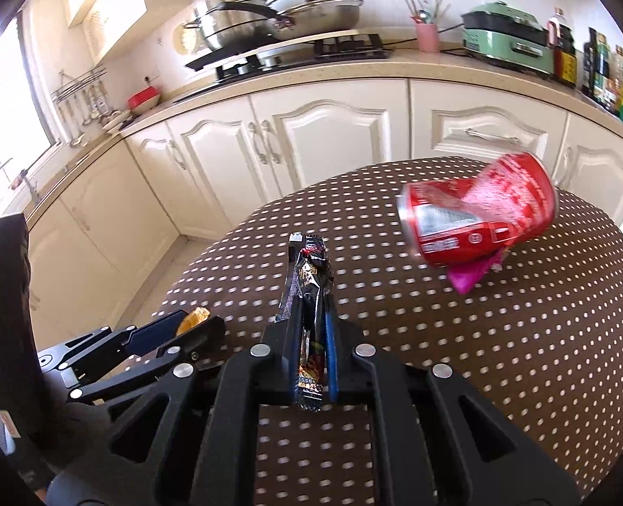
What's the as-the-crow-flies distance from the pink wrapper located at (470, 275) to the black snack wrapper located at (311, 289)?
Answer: 0.102 m
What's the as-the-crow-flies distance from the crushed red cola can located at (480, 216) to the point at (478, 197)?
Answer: 0.026 m
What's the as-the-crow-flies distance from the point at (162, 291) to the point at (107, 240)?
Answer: 0.421 m
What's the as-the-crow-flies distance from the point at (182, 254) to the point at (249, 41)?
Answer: 1.198 m
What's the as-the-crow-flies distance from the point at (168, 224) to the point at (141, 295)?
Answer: 0.439 m
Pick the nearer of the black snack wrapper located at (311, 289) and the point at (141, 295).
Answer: the black snack wrapper located at (311, 289)
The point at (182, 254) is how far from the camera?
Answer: 1.367 m
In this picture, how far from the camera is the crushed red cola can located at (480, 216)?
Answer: 0.113 m
